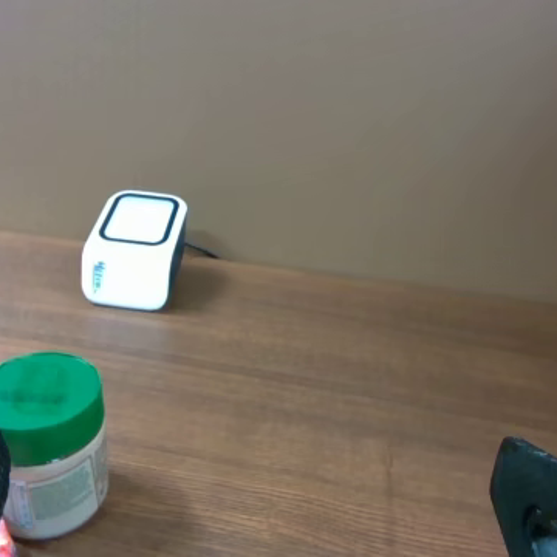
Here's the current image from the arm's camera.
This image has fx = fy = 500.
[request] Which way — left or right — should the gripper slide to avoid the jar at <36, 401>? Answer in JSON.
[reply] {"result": "right"}
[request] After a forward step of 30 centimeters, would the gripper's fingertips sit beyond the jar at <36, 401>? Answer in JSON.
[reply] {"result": true}
